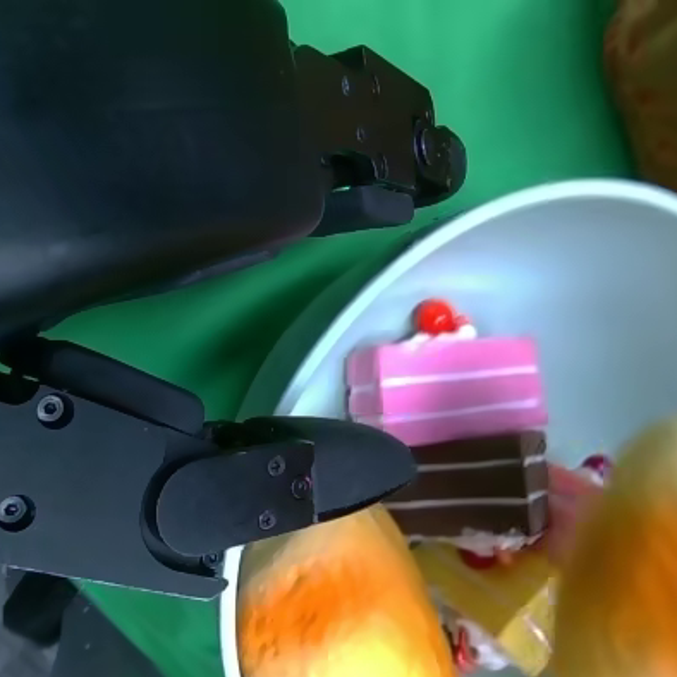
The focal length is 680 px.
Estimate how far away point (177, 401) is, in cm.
12.4
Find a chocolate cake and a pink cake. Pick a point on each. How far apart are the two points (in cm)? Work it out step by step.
Chocolate cake: pixel (475, 487), depth ≈ 22.4 cm
Pink cake: pixel (449, 384), depth ≈ 22.7 cm
Gap in the image plane ≈ 3.5 cm
Depth gap = 22.7 − 22.4 = 0.3 cm
Total distance = √(gap in the image plane² + depth gap²) = √(3.5² + 0.3²) = 3.5 cm
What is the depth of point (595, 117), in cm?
28.1
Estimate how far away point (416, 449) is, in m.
0.23
